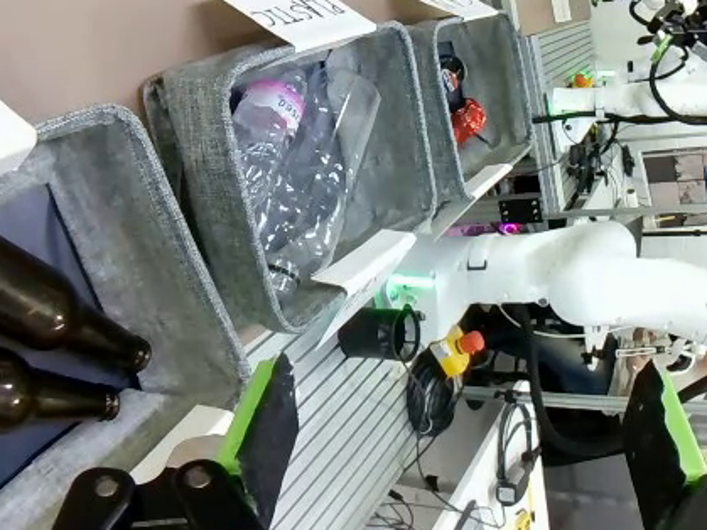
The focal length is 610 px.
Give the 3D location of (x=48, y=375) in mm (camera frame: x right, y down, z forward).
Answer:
(-200, 73, 362)

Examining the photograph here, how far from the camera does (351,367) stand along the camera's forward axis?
956 millimetres

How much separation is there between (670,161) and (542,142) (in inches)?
40.86

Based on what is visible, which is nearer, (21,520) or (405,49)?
(21,520)

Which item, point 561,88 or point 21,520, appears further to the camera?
point 561,88

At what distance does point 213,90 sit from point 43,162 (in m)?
0.131

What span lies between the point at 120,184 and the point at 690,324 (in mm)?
726

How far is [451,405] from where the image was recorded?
3.897 ft

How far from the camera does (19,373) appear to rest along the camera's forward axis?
340mm

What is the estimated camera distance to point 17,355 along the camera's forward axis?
1.151ft

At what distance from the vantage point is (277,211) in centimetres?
59.7

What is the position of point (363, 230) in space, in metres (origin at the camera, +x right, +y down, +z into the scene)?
(0.011, -0.039, 0.691)

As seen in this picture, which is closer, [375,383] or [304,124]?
[304,124]

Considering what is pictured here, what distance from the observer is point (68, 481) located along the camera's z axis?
0.374m

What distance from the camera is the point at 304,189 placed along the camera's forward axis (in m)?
0.630

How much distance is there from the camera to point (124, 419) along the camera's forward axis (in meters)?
0.418

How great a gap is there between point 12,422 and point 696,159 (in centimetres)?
279.4
